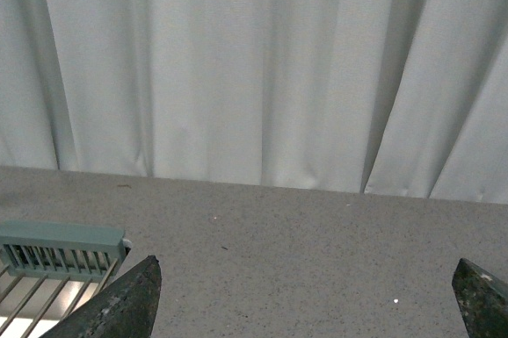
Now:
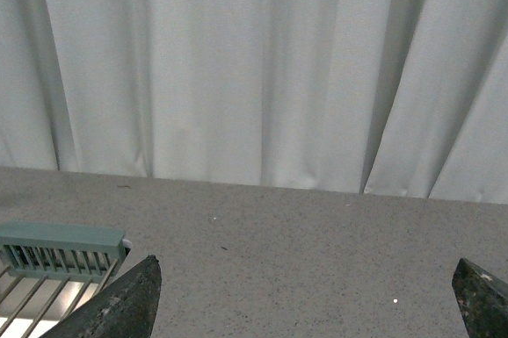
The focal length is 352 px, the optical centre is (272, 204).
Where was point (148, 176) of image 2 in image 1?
[148, 176]
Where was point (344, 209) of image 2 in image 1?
[345, 209]
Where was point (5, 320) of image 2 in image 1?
[5, 319]
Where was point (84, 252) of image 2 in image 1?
[84, 251]
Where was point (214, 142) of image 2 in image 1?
[214, 142]
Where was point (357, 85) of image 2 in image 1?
[358, 85]
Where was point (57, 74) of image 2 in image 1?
[57, 73]
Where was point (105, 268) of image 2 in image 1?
[105, 267]
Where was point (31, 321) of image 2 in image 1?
[31, 321]
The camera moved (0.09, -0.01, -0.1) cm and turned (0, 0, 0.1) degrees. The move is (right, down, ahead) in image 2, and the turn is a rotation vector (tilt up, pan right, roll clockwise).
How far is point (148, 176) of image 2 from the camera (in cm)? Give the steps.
In image 1: (148, 176)
Lens distortion: small
Without the rotation = (148, 176) rotated by (0, 0, -0.1) degrees = (148, 176)
Parallax in x = 148 − 148 = 0 px, too small to triangulate
Depth ≈ 68.3 cm
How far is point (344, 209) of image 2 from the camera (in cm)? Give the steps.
In image 1: (345, 209)
Lens distortion: small
Without the rotation = (345, 209) rotated by (0, 0, -0.1) degrees = (345, 209)
Parallax in x = 345 − 344 = 1 px, too small to triangulate
Depth ≈ 62.5 cm
